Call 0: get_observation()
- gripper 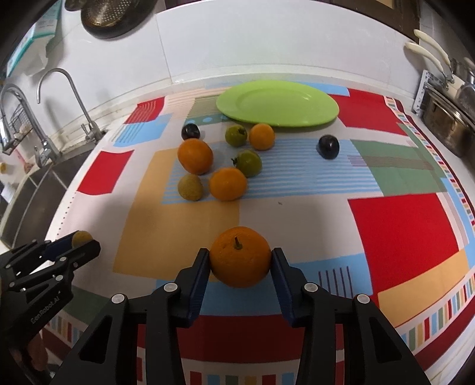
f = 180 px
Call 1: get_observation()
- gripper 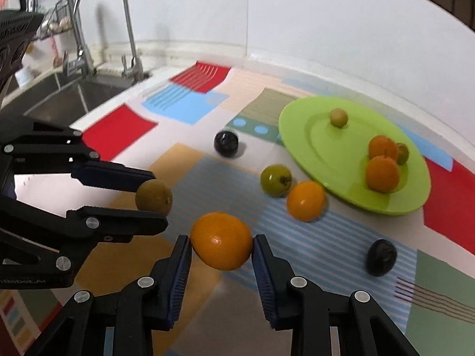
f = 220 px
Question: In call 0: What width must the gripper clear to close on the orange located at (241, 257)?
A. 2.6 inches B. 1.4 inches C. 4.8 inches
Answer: B.

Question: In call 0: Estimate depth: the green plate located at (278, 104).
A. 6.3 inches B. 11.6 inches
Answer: B.

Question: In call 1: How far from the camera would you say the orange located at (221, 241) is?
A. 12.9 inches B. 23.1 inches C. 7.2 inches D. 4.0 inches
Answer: D.

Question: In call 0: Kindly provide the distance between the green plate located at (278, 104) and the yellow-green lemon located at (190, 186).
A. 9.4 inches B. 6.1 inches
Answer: A.

